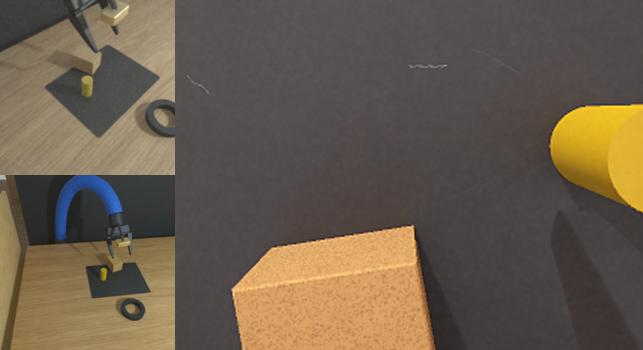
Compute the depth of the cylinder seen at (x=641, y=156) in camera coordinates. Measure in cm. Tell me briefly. Around 17.4 cm.
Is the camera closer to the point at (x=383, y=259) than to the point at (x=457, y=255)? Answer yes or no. yes
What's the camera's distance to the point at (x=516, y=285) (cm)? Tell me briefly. Looks like 24.5 cm.
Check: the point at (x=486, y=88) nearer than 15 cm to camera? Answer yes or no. no
